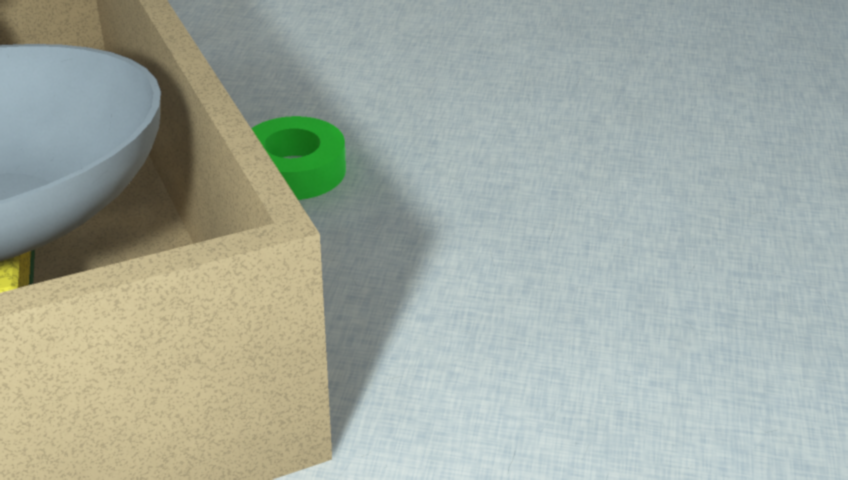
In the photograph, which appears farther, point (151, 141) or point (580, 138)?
point (580, 138)

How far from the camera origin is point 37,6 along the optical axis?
0.699 meters

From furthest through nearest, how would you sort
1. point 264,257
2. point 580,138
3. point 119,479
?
point 580,138, point 119,479, point 264,257

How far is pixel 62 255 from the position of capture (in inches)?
23.31

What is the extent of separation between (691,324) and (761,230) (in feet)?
0.310

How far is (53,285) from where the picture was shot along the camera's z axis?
1.275 ft

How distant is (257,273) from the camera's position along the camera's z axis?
0.412m

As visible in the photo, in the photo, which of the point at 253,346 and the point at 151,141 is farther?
the point at 151,141

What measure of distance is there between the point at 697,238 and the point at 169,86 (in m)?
0.287

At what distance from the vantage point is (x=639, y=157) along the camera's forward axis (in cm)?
67.9

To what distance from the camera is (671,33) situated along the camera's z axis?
2.654 feet

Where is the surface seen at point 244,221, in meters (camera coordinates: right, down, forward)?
(-0.074, -0.008, 0.467)

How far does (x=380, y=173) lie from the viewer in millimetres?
662

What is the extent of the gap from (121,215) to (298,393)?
0.215 m

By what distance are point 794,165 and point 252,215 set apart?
365mm

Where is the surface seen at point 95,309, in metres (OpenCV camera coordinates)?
(-0.112, 0.024, 0.390)

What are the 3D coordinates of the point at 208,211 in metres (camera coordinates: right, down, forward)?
(-0.101, -0.013, 0.537)

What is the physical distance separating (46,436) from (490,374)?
204 mm

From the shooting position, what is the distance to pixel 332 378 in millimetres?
525

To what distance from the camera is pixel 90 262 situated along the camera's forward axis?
1.928 ft

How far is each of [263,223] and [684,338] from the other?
0.226 meters

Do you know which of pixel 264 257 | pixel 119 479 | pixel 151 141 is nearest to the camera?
pixel 264 257

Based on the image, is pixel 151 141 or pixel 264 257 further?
pixel 151 141
